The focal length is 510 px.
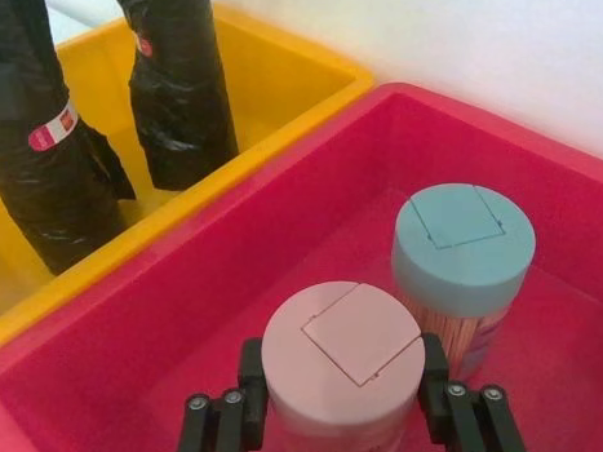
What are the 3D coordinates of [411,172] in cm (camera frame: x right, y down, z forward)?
(6.3, -3.1, 29.1)

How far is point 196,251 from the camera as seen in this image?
0.692ft

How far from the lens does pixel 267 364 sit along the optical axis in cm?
14.4

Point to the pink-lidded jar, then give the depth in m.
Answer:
[341, 349], 0.146 m

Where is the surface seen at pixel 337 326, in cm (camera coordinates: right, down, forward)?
(1.1, 3.0, 15.1)

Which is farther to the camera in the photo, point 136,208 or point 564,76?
point 136,208

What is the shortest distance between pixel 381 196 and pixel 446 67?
81 millimetres

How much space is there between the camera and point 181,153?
0.29m

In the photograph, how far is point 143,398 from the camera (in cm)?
22.5

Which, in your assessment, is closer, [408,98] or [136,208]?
[408,98]

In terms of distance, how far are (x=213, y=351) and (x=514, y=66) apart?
200 mm

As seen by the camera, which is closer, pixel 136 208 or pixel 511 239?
pixel 511 239

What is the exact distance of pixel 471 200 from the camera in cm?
18.7

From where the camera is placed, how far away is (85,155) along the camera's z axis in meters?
0.24

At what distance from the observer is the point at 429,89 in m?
0.28

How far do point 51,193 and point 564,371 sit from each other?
0.814 ft

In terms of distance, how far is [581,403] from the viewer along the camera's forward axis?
0.694ft
